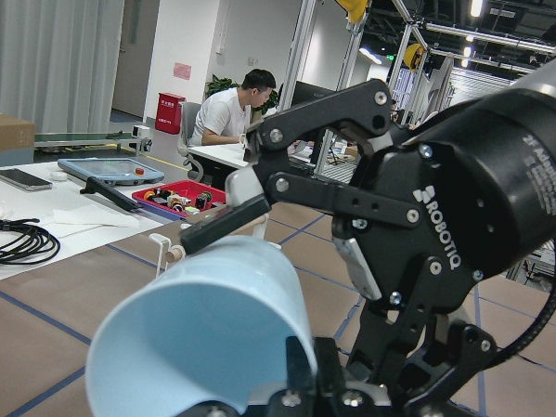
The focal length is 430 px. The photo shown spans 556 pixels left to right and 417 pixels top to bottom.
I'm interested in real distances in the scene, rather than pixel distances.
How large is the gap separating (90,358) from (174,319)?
0.153 feet

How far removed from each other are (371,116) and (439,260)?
0.227ft

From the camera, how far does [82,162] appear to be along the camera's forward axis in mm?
1462

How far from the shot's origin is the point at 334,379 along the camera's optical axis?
0.413 ft

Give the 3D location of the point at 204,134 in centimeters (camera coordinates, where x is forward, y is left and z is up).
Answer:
(267.4, 45.4, 46.0)

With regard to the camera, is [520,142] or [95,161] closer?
[520,142]

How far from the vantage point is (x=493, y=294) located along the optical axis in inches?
42.61

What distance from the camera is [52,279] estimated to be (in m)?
0.698

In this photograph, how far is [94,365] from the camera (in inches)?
6.07

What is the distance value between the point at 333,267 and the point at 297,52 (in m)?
0.711

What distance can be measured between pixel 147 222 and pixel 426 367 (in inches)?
42.68

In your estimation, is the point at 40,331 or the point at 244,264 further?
the point at 40,331

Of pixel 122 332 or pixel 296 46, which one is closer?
pixel 122 332

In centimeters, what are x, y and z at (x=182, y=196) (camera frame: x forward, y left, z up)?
(139.8, 30.9, 3.9)

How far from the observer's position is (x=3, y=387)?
1.563ft

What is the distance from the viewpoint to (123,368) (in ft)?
0.542

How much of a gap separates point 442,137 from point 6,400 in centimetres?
51.1

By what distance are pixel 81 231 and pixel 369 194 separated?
3.340 feet

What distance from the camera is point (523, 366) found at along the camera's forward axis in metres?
0.784

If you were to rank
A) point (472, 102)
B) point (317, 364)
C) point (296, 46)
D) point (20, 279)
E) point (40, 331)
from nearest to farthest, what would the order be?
point (317, 364), point (472, 102), point (40, 331), point (20, 279), point (296, 46)

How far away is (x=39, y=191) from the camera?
3.992 feet

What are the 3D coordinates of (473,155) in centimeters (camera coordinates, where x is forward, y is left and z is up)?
(17.6, -8.1, 2.2)

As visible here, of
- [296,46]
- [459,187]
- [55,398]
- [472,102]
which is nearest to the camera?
[459,187]
